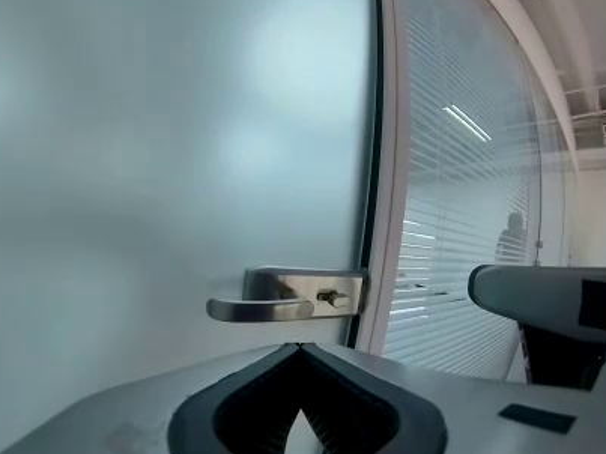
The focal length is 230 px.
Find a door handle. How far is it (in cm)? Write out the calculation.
Pixel: (278, 295)
Edge pixels: (287, 268), (287, 320)
Size in pixels = 320 - 268 = 52 px
Real size ~ 6.7 cm
Distance from the camera = focal length * real size / size in pixels = 230 * 6.7 / 52 = 29.6 cm
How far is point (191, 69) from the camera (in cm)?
23.7
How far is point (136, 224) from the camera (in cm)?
22.9
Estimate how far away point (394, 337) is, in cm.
40.8
